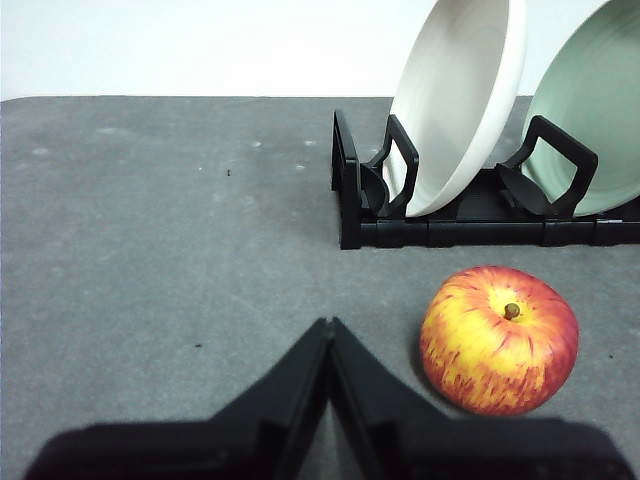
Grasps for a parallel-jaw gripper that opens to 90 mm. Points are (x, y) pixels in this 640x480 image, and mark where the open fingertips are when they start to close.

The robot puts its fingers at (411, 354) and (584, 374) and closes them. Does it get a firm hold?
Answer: Yes

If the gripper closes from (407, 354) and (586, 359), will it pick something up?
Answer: Yes

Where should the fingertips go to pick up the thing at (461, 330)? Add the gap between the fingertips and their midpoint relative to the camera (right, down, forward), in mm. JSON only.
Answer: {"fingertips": [[409, 314], [589, 381]], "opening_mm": 90, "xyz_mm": [85, 54, 234]}

